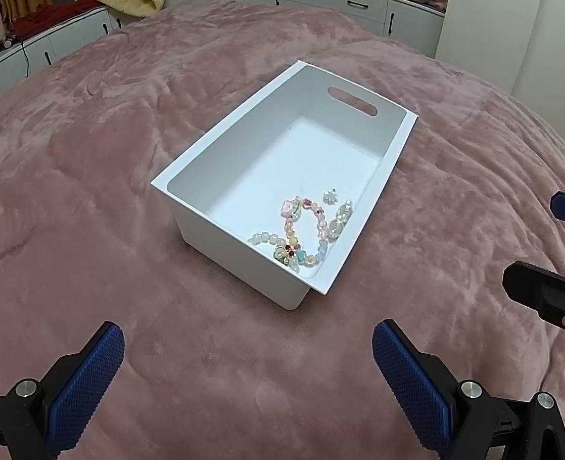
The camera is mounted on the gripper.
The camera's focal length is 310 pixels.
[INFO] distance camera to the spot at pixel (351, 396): 26.4 cm.
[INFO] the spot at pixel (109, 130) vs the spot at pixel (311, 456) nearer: The spot at pixel (311, 456).
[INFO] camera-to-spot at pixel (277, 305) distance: 31.8 cm.
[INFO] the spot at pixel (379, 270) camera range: 34.3 cm.
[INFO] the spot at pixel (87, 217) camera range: 34.5 cm.
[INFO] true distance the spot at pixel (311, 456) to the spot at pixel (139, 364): 19.0 cm.
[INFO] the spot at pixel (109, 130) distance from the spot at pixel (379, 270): 44.2 cm.
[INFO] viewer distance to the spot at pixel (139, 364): 26.5 cm.
